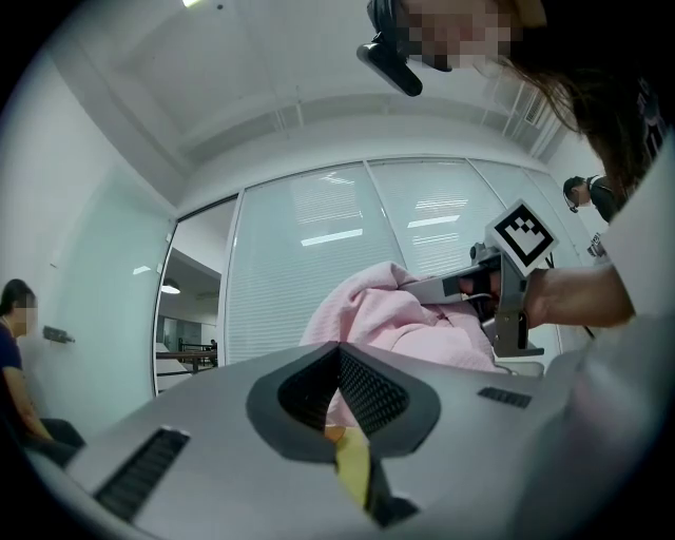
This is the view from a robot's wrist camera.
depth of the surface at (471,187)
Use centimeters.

106.4

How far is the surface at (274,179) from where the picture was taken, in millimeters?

1268

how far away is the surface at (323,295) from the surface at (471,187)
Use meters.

1.541

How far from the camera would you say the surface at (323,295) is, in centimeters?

83.9

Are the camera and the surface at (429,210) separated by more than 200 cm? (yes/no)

no

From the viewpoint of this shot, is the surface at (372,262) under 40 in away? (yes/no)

yes

